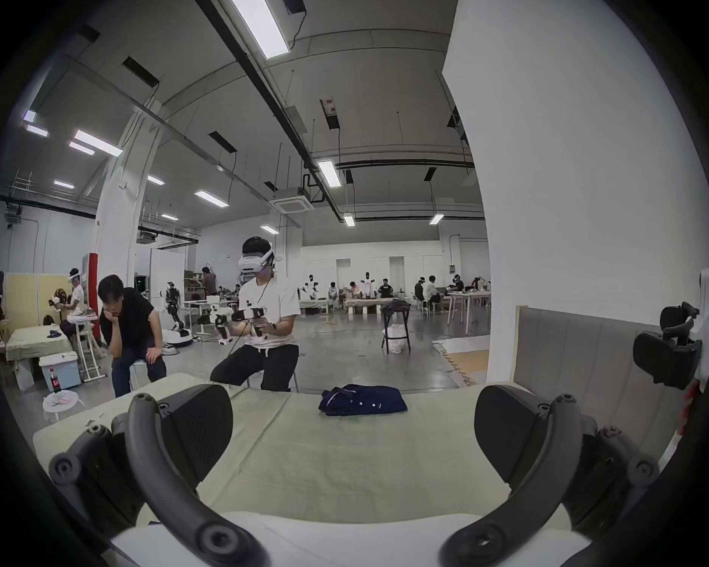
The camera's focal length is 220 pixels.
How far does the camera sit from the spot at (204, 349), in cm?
Approx. 304.7 cm.
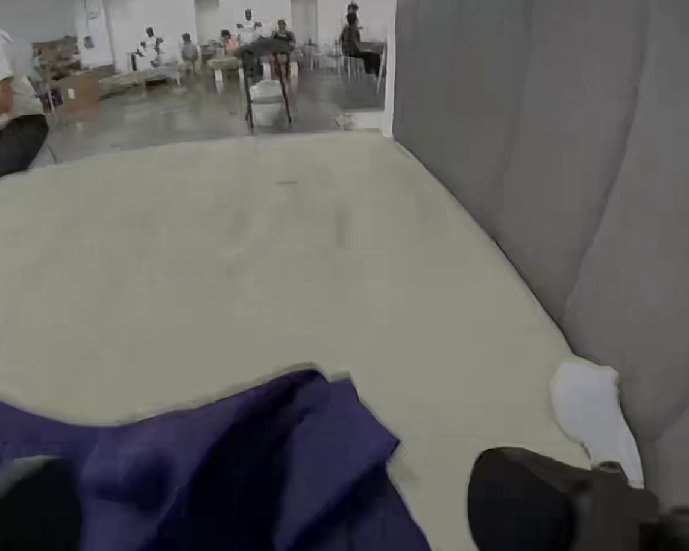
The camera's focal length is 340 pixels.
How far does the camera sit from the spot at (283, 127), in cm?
Approx. 270.8 cm.
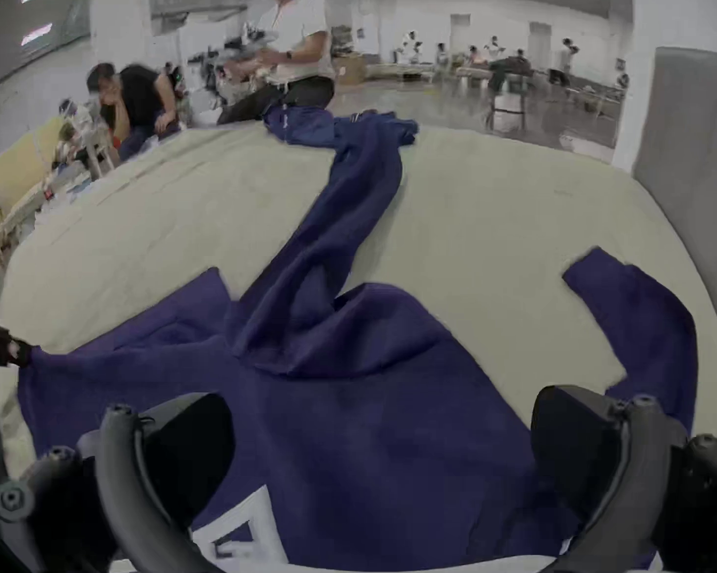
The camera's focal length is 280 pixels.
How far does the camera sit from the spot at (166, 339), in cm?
Approx. 24.0 cm.
